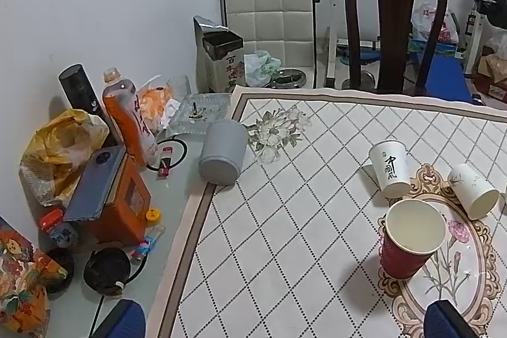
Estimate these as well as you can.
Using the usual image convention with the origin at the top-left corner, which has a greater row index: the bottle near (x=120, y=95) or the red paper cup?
The red paper cup
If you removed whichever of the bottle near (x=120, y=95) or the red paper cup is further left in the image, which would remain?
The red paper cup
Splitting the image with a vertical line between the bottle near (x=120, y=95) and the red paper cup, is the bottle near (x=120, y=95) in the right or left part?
Left
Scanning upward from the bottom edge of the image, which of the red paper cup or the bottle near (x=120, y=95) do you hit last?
The bottle
